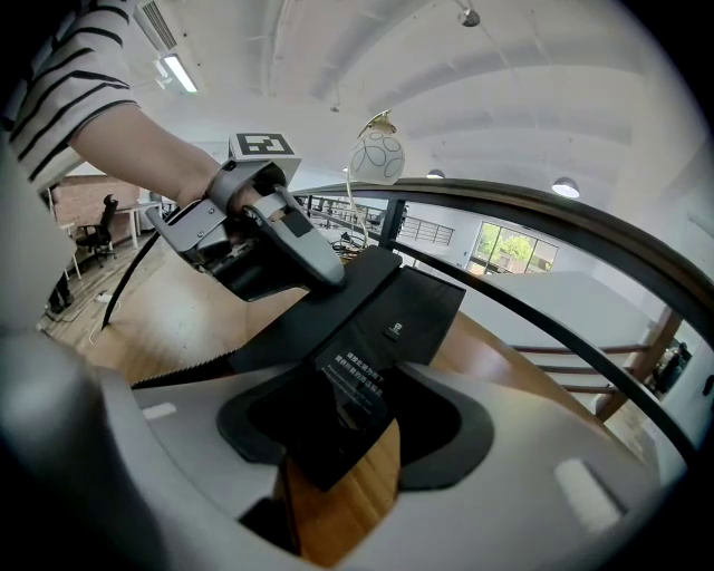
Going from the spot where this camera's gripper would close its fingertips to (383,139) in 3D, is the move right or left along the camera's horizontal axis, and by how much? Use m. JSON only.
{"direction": "right", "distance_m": 0.070}

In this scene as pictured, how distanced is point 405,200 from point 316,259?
600mm

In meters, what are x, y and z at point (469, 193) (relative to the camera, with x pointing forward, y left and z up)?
(0.385, -0.317, 0.251)

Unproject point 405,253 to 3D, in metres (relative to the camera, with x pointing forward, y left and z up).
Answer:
(0.622, -0.192, 0.114)

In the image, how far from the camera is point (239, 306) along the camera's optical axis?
0.974 ft

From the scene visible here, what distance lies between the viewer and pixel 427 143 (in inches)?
167.44

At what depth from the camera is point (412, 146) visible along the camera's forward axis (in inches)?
174.82

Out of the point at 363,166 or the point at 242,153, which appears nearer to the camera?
the point at 242,153

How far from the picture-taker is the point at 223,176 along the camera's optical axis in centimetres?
11.2

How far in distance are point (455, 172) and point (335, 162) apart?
4.223 m

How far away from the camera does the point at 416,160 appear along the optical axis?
4702 mm

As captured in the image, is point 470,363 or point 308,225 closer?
point 308,225

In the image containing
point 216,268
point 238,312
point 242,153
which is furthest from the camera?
point 238,312

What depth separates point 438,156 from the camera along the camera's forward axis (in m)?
4.529

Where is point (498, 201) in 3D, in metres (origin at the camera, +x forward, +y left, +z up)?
(0.320, -0.355, 0.205)

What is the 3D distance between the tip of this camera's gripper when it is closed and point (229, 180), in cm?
17.6

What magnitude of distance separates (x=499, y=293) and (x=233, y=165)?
528 millimetres

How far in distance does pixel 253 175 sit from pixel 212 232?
0.205 feet

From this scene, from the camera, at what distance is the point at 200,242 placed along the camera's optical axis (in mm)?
112

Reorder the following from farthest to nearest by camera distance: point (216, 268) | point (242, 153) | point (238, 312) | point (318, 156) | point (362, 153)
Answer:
point (318, 156) > point (362, 153) > point (238, 312) > point (216, 268) > point (242, 153)

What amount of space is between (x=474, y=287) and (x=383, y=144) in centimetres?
41.7

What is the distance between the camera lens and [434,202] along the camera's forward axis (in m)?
0.494

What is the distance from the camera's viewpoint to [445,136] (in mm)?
3694

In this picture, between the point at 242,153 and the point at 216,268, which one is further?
the point at 216,268

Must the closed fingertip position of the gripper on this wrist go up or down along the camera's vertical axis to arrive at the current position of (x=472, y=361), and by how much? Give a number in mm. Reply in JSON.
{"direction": "down", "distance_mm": 66}

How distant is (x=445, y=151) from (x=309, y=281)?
6627 millimetres

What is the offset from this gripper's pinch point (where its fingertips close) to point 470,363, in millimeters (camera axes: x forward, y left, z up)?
(106, -181, -67)
